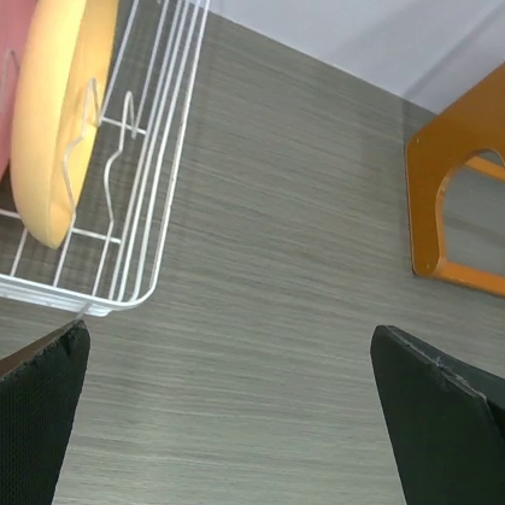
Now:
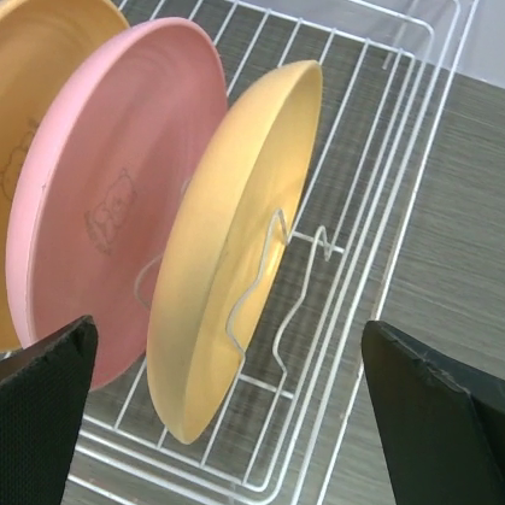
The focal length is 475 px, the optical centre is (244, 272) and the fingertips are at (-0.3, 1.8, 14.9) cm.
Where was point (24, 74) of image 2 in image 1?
out of view
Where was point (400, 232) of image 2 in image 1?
[182, 125]
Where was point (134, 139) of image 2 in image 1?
out of view
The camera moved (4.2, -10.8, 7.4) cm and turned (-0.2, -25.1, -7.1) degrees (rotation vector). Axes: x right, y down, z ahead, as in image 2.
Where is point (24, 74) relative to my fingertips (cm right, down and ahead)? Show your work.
In image 1: out of view, so can't triangulate
Estimated depth ~ 22.7 cm
Right of the camera ~ -10.6 cm
Down from the camera ~ -9.6 cm
From the fingertips = (right, down, depth) - fingertips = (-10.6, -9.6, 22.7) - (-0.3, 1.8, 14.9) = (-10.3, -11.4, 7.8) cm
Between the fingers? no
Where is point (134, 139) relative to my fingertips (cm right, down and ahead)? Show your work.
In image 1: out of view, so can't triangulate
Estimated depth ~ 24.7 cm
Right of the camera = (x - centre x) * depth / focal length = (134 - 244) * 24.7 / 475 = -5.7 cm
Down from the camera = (y - centre y) * depth / focal length = (139 - 272) * 24.7 / 475 = -6.9 cm
From the fingertips = (right, down, depth) - fingertips = (-5.7, -6.9, 24.7) - (-0.3, 1.8, 14.9) = (-5.4, -8.7, 9.8) cm
Between the fingers? no
